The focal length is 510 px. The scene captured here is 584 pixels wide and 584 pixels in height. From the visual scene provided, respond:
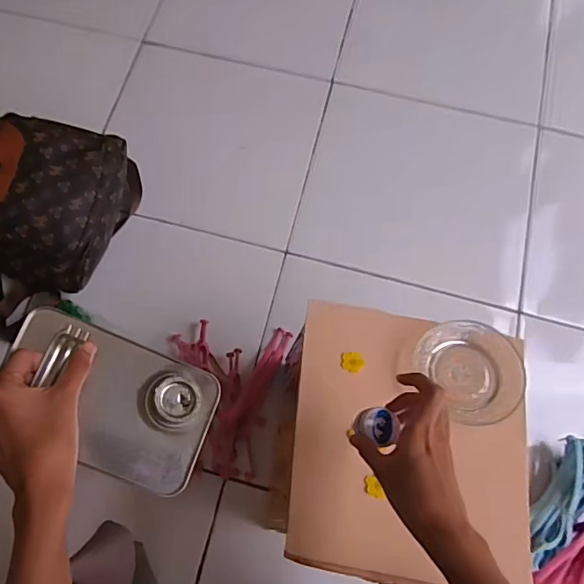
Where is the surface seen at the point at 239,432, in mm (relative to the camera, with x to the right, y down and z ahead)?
(-85, 216, 752)

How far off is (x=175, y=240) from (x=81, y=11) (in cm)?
69.9

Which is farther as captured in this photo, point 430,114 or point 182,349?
point 430,114

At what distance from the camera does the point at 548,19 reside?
1.163m

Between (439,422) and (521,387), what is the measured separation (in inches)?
7.35

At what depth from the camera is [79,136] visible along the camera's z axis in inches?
29.64

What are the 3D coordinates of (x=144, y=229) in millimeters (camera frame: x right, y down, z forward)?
(-264, -107, 871)

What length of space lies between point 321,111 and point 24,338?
30.35 inches

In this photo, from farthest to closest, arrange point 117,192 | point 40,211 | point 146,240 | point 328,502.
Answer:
point 146,240 → point 117,192 → point 40,211 → point 328,502

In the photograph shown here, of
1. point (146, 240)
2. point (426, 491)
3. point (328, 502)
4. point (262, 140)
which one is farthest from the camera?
point (262, 140)

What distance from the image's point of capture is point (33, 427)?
0.295m

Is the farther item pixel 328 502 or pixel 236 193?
pixel 236 193

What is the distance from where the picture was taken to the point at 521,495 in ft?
1.773

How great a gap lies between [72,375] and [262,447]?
457 millimetres

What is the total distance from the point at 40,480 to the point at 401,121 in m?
0.846

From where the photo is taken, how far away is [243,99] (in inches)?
39.36

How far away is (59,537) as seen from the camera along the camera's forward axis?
28.0cm

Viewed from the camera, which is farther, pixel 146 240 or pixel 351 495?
pixel 146 240

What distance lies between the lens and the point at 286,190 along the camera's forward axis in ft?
3.146

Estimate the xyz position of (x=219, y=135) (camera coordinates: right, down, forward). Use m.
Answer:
(-0.145, -0.284, 0.967)

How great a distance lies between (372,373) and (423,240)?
0.419 metres

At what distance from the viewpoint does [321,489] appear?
0.504 meters

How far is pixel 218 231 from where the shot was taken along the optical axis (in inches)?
36.09
